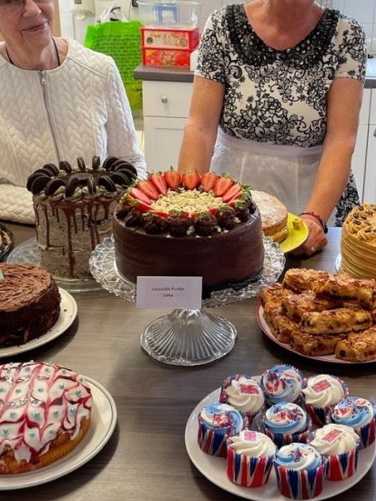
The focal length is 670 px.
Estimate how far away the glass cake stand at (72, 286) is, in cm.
161.6
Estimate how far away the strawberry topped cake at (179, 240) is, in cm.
120.8
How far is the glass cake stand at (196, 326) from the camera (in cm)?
131.8
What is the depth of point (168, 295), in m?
1.173
